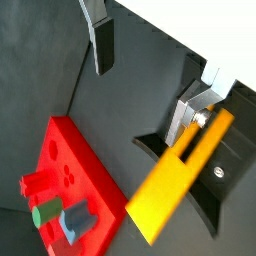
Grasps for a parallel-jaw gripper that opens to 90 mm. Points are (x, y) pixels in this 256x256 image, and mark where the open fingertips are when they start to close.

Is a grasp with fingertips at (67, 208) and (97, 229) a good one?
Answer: Yes

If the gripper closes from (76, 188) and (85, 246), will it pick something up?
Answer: Yes

